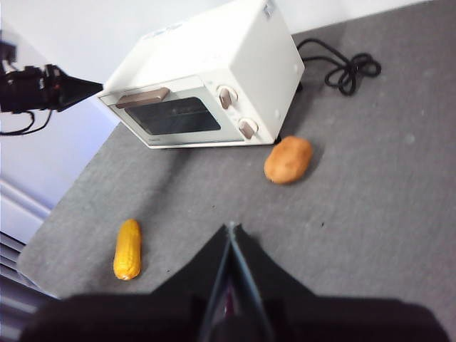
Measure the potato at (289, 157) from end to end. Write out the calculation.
Actual span ≈ 8.2 cm
Edges: (276, 183), (299, 138)
Apparent span = √((299 − 276)² + (183 − 138)²) = 51 px
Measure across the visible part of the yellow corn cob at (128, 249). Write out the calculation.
Actual span ≈ 4.3 cm
Edges: (116, 249), (140, 249)
Apparent span = 140 − 116 = 24 px
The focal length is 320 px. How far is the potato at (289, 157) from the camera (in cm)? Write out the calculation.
Distance = focal length × actual span ÷ apparent span = 320 × 8.2 ÷ 51 = 51.5 cm
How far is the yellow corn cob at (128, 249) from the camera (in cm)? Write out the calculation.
Distance = focal length × actual span ÷ apparent span = 320 × 4.3 ÷ 24 = 57.3 cm
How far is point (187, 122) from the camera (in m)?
0.639
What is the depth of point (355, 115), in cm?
56.0
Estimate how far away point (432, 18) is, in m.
0.608
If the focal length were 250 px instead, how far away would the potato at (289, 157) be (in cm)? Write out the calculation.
Distance = focal length × actual span ÷ apparent span = 250 × 8.2 ÷ 51 = 40.2 cm
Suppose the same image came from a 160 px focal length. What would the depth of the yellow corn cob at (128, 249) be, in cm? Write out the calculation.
Distance = focal length × actual span ÷ apparent span = 160 × 4.3 ÷ 24 = 28.7 cm
